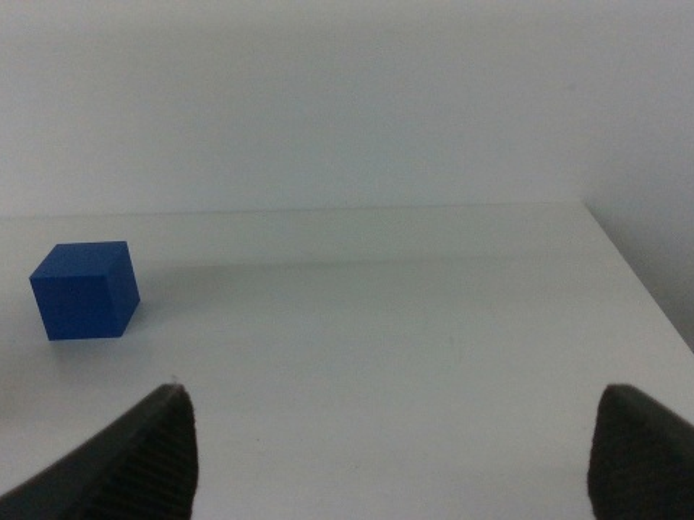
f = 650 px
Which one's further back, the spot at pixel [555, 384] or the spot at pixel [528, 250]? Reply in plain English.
The spot at pixel [528, 250] is the more distant one.
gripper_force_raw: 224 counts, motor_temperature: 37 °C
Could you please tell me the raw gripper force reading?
224 counts
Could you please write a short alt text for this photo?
A cube sits on a pale, otherwise empty surface, with two dark gripper fingers at the bottom edge.
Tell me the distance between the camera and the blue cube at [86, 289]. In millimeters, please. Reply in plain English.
Roughly 438 millimetres from the viewpoint.
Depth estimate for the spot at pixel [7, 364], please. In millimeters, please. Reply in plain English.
Somewhere near 434 millimetres.
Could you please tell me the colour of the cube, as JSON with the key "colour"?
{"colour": "blue"}
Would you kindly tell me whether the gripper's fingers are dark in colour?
Yes, they are dark.
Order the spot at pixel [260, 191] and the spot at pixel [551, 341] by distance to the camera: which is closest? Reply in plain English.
The spot at pixel [551, 341].
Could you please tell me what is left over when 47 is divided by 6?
The remainder when 47 is divided by 6 is 5.
